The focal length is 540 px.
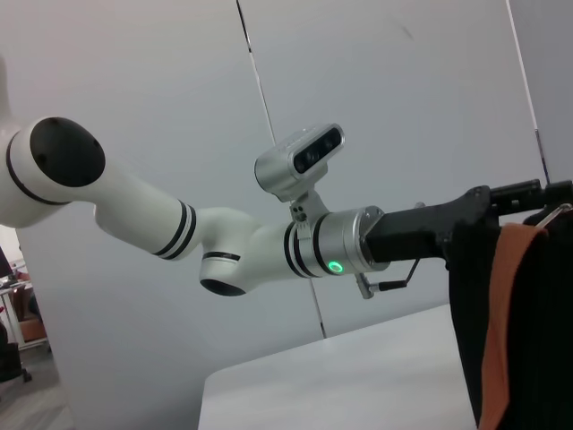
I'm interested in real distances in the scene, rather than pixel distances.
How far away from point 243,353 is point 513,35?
617 mm

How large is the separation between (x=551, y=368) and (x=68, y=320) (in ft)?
2.28

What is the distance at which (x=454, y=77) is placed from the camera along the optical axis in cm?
80.2

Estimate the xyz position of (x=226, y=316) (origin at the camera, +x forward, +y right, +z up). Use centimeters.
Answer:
(80.7, -9.8, -14.9)

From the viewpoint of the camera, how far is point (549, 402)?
0.27 m

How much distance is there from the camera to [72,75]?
75.0 cm

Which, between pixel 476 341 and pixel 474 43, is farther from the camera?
pixel 474 43

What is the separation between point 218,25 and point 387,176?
12.77 inches

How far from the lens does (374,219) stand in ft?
1.49

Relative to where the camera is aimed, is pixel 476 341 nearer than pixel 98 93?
Yes

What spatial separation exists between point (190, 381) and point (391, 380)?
12.84 inches

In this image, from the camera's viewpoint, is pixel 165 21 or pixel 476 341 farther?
pixel 165 21

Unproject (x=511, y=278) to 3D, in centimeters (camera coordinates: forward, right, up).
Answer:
(25.8, 10.3, -2.9)

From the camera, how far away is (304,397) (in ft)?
2.11

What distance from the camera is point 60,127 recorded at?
0.41 m

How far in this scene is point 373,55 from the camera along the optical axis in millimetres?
790

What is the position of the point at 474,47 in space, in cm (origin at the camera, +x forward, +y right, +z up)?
(80.1, 26.7, 24.8)

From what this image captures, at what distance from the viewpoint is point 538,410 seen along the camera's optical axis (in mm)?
270

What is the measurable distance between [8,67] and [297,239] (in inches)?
20.26

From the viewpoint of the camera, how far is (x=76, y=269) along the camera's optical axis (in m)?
0.78

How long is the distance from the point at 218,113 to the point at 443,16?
0.36 meters
